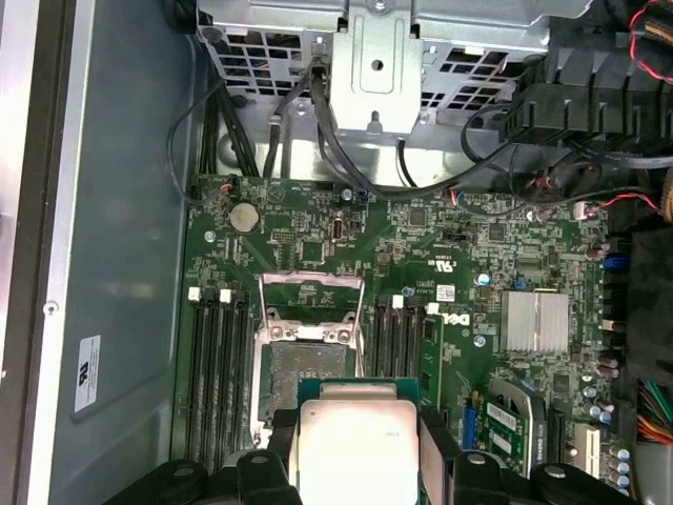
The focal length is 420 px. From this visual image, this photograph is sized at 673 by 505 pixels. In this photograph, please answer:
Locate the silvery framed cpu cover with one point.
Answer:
(312, 279)

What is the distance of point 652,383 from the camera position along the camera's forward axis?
0.892 ft

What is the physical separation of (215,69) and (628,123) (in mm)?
261

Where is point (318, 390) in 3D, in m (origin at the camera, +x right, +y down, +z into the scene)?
(-0.006, 0.050, 0.155)

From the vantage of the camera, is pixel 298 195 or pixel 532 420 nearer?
pixel 532 420

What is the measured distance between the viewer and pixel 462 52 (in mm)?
234

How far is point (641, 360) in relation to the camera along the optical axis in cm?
26.4

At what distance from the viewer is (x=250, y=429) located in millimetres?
284

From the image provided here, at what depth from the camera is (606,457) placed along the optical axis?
29.6 cm

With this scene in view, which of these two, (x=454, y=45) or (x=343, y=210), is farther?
(x=343, y=210)

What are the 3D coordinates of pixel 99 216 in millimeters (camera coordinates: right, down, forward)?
(-101, -17, 178)

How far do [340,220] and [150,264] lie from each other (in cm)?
12.2

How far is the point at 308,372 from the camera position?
0.29 metres

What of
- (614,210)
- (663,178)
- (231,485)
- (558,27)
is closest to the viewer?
(231,485)

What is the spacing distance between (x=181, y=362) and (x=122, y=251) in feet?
0.36

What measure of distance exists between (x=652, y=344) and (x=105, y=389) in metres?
0.31

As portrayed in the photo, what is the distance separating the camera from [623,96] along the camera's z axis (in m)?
0.24

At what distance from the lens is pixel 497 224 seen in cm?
30.1
